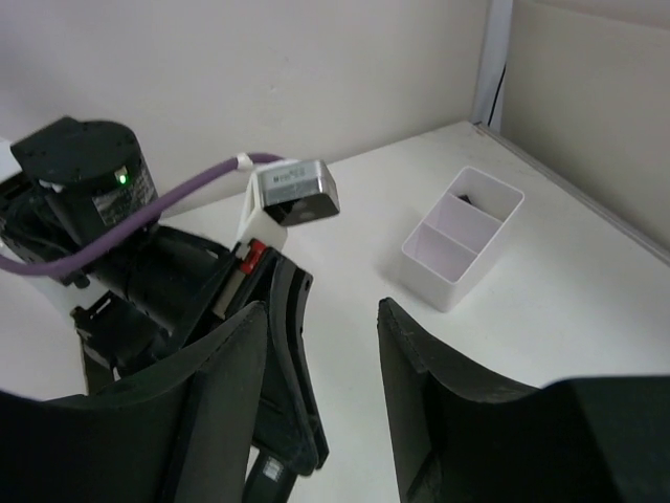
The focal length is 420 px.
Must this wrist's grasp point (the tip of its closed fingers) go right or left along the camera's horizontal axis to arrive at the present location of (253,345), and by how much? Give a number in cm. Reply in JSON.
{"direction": "left", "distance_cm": 2.0}

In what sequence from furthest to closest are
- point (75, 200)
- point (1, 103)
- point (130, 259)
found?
point (1, 103)
point (130, 259)
point (75, 200)

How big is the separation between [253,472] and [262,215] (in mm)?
144

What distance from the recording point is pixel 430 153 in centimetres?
84.9

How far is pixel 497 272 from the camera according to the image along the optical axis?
63.4 centimetres

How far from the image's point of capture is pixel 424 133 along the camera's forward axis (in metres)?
0.898

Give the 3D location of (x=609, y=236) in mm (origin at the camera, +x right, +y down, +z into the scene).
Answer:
(453, -30, 681)

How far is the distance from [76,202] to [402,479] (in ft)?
0.677

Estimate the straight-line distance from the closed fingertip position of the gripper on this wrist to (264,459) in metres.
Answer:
0.127

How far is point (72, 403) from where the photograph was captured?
55 millimetres

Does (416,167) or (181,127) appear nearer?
(181,127)

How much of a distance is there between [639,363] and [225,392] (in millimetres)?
610

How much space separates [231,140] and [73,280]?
481 millimetres

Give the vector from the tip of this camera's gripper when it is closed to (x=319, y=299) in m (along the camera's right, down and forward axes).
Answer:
(-0.020, 0.046, 0.463)

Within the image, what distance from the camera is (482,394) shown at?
0.065 metres

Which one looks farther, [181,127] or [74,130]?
[181,127]

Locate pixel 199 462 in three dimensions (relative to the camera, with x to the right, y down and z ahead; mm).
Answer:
(-26, 39, 77)

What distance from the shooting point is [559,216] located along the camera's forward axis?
28.13 inches

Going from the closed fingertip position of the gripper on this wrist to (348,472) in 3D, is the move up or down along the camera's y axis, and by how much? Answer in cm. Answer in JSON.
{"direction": "down", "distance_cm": 22.1}

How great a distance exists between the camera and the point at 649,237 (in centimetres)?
70.0

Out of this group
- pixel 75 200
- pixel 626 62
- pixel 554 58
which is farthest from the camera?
pixel 554 58

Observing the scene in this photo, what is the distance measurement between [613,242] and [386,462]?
51.5 cm

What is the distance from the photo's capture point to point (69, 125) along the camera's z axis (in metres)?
0.232

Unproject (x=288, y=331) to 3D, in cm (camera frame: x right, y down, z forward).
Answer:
(-3.1, 4.8, 26.1)

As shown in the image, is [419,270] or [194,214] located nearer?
[419,270]

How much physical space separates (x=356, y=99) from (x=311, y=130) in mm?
105

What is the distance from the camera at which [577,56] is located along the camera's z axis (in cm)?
71.4
